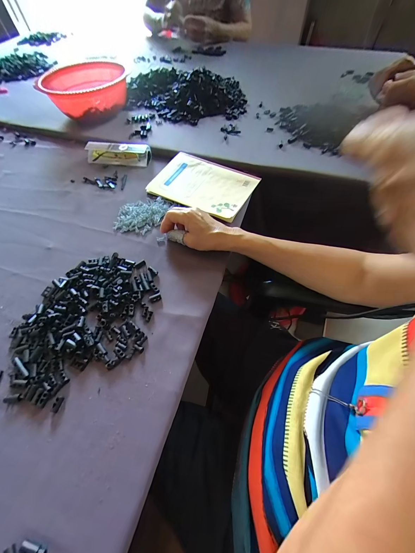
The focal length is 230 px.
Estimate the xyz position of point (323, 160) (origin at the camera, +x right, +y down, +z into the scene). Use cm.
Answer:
(27.1, -27.1, 53.5)

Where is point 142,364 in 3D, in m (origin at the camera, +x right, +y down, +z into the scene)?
(-0.089, 0.119, 0.311)

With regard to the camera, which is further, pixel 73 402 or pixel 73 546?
pixel 73 402

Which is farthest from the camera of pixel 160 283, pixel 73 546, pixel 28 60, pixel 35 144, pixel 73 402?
pixel 28 60

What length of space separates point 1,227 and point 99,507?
0.520 metres

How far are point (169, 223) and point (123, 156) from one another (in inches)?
11.66

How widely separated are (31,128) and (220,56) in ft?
2.700

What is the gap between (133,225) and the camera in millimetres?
451

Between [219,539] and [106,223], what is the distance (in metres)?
0.533

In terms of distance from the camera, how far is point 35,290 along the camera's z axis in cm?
38.5

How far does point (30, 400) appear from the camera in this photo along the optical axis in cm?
29.0

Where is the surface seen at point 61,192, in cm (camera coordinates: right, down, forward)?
(-33.7, -19.5, 53.0)

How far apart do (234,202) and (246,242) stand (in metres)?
0.128

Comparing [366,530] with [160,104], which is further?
[160,104]

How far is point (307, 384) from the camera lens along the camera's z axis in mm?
284

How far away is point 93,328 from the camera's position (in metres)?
0.338

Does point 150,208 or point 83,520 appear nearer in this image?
point 83,520

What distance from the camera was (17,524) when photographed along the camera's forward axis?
23.1cm

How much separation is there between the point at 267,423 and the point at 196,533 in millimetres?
196

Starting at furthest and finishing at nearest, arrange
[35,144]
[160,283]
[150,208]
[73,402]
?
[35,144] > [150,208] > [160,283] > [73,402]

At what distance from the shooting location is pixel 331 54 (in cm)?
97.6

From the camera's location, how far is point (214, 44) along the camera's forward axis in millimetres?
1021

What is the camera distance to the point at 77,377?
30.4cm
